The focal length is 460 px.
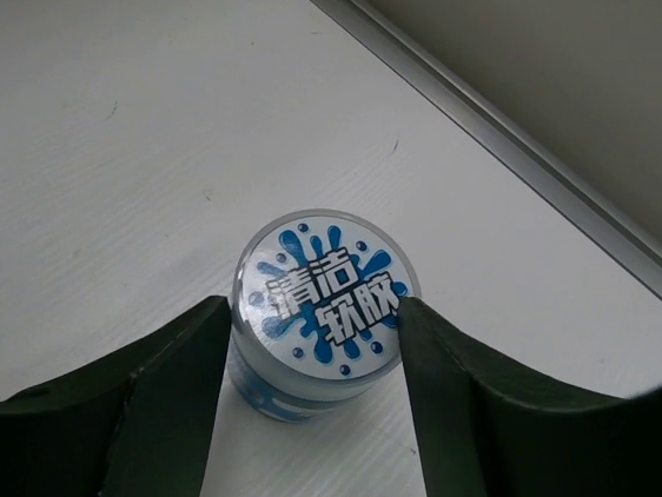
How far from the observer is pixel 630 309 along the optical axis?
0.870 feet

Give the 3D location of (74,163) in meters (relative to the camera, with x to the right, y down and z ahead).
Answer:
(-0.127, -0.042, 0.228)

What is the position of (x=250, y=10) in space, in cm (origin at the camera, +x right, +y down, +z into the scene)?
(-5.5, -16.1, 31.2)

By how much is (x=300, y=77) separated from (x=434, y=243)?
135 mm

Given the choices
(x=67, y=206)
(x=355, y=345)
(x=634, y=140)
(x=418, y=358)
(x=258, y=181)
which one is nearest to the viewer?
(x=418, y=358)

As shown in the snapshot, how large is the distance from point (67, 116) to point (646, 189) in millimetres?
357

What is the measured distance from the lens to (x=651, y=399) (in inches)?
1.46

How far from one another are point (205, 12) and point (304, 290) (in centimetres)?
24.3

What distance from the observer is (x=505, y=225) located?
0.891 feet

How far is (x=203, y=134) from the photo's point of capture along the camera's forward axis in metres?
0.254

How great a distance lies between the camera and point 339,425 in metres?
0.198

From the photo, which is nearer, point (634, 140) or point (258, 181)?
point (258, 181)

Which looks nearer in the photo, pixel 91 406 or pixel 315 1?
pixel 91 406

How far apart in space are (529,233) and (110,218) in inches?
9.01

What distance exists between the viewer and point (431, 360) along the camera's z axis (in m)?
0.100

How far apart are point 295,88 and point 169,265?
0.139 meters

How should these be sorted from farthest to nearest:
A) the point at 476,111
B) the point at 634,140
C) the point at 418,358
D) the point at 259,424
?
the point at 476,111
the point at 634,140
the point at 259,424
the point at 418,358

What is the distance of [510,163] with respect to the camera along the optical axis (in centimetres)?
31.6

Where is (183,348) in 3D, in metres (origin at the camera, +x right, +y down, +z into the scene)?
(-0.033, 0.022, 0.102)

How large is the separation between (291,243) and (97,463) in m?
0.091

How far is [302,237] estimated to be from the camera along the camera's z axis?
14.9 cm

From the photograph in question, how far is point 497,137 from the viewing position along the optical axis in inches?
12.98
